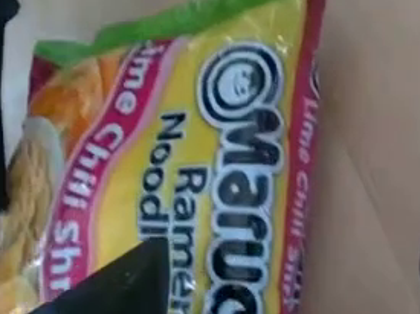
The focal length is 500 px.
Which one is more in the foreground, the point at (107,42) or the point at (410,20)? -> the point at (410,20)
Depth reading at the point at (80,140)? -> about 14.2 centimeters
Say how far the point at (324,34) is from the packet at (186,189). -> about 6.5 centimeters
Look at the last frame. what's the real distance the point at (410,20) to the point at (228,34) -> about 4.9 centimeters
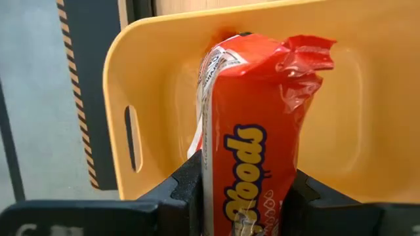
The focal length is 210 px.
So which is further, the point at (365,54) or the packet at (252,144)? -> the point at (365,54)
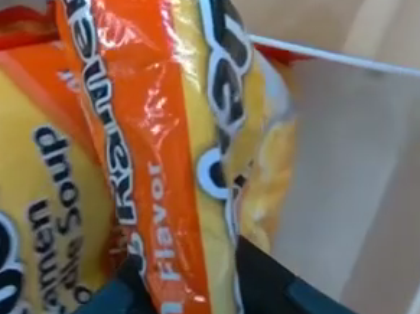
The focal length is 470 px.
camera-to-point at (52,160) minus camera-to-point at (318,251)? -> about -9.3 centimeters
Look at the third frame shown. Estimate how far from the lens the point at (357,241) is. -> about 19.3 centimeters
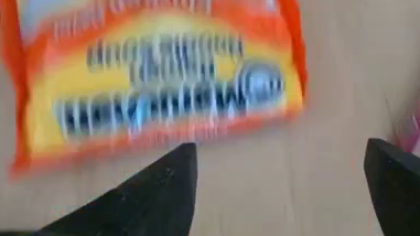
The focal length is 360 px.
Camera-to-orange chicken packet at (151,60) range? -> about 15.4 centimeters
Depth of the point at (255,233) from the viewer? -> about 16.9 centimeters
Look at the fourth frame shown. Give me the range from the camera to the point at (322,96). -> about 19.0 centimeters
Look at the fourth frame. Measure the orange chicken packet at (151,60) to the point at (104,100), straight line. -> about 2.6 centimeters
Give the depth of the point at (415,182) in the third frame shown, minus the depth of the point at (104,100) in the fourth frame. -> 3.2 centimeters
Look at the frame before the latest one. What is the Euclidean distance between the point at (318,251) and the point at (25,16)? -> about 14.1 centimeters
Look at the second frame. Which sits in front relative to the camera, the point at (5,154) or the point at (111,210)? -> the point at (111,210)
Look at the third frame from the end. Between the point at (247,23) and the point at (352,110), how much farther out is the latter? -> about 4.9 centimeters
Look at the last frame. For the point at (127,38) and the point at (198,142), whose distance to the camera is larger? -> the point at (198,142)
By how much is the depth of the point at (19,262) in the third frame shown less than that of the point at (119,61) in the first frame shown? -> 4.7 centimeters
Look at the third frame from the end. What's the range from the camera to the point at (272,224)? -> about 6.9 centimeters
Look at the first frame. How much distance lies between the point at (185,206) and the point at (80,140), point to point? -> about 4.2 centimeters
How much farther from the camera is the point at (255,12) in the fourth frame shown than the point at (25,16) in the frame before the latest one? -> 2.8 centimeters
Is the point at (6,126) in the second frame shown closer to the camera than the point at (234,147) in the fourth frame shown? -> no
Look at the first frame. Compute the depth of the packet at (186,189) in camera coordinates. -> about 11.9 centimeters
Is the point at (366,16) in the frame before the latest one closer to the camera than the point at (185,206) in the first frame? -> no
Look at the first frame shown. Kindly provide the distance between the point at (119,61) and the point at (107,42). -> about 2.3 centimeters
